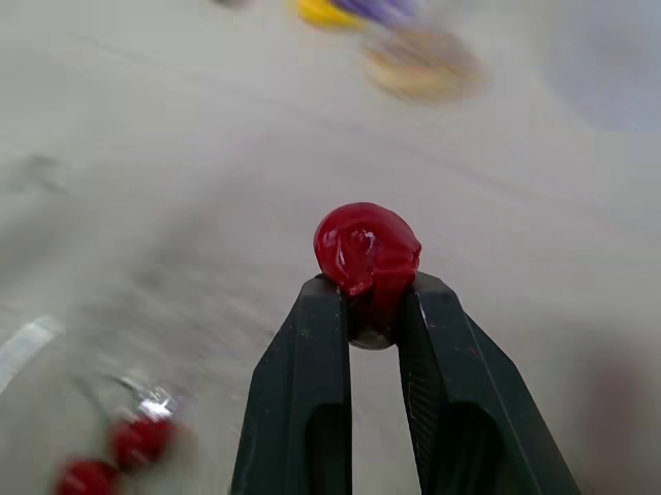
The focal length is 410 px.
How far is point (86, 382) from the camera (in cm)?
24.6
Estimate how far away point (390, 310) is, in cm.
8.4
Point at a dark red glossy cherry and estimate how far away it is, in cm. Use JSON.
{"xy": [93, 476], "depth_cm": 21.6}
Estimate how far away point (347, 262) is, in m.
0.084
